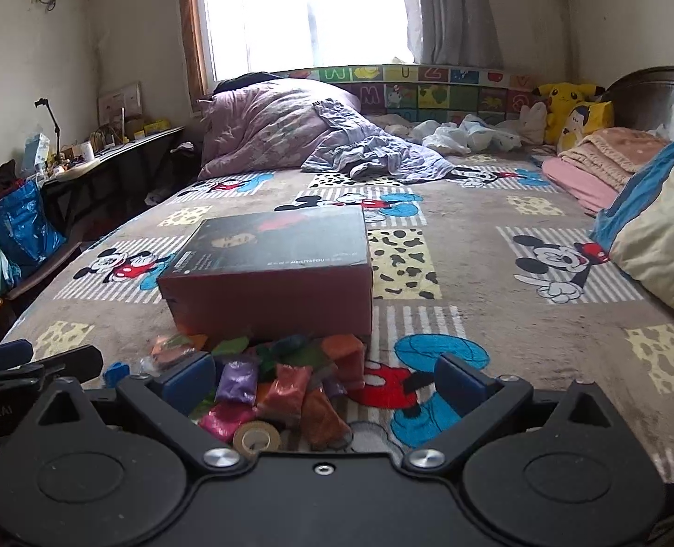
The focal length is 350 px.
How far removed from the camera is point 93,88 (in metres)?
1.627

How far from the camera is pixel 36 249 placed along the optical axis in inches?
38.14

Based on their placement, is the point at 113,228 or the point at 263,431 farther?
the point at 113,228

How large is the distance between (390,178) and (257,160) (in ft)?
1.776

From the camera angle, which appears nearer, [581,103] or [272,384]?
[272,384]

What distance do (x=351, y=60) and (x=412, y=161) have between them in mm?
904

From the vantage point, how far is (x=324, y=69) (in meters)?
1.569

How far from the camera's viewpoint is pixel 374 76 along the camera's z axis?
157.4 centimetres

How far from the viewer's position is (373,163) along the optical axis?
42.92 inches

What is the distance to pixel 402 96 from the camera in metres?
1.630

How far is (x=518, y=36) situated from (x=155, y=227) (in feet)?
6.454

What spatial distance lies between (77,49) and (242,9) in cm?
112.4

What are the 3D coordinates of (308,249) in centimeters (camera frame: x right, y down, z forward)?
(-3.6, -3.0, 43.9)

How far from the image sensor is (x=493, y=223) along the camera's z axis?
72.4cm

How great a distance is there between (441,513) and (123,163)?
249.0 cm

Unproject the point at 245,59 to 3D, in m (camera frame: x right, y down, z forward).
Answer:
(-0.512, -1.221, 1.651)

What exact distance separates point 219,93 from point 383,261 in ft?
4.227

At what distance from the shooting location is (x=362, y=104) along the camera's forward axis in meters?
1.681

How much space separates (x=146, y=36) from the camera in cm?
151.7

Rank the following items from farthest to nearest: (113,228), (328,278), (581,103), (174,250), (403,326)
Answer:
(113,228) → (581,103) → (174,250) → (403,326) → (328,278)

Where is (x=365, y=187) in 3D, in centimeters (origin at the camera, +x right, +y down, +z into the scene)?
(8.5, -25.6, 100.4)

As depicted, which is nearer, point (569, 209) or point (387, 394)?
point (387, 394)

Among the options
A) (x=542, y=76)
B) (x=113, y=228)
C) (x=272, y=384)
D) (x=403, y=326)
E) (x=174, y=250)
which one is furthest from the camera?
(x=113, y=228)
